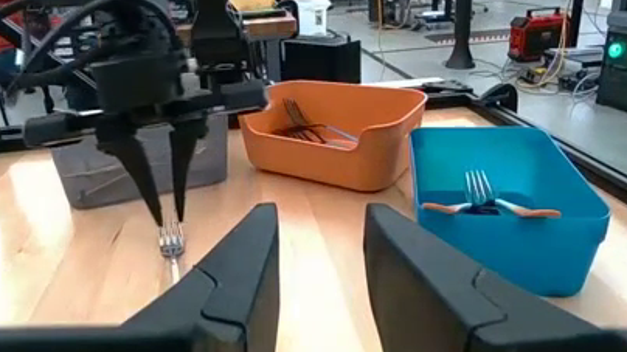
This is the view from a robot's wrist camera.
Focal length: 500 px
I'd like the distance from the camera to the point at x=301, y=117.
Roughly 67.2 centimeters from the viewpoint.
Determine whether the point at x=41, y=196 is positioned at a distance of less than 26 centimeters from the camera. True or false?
false
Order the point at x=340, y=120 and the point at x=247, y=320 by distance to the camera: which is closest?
Pretty sure it's the point at x=247, y=320.
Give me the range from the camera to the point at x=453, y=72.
It's about 411.7 centimeters away.
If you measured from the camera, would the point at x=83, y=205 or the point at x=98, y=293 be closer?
Looks like the point at x=98, y=293.
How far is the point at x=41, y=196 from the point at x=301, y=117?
Around 33.5 centimeters, point to point.
